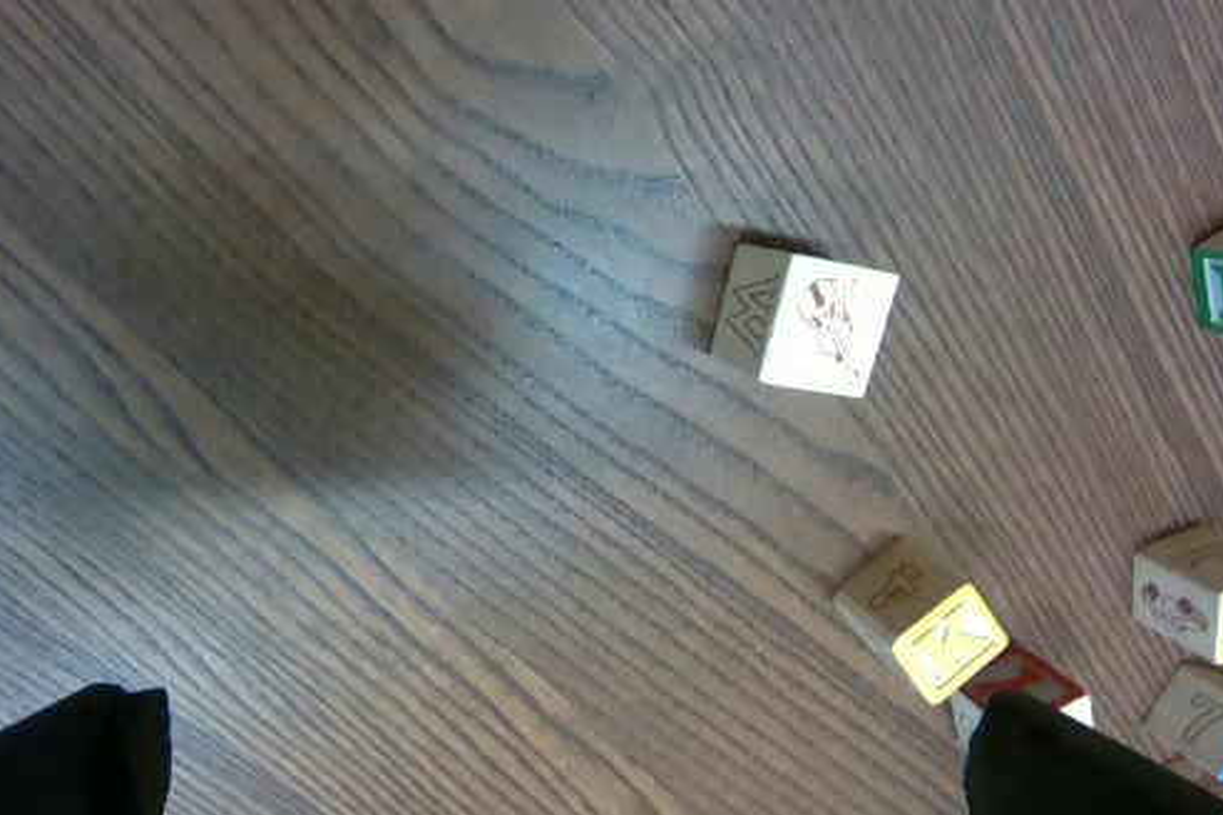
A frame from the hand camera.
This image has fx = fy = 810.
The width across the white cube at [801, 321] works out to 38 mm.
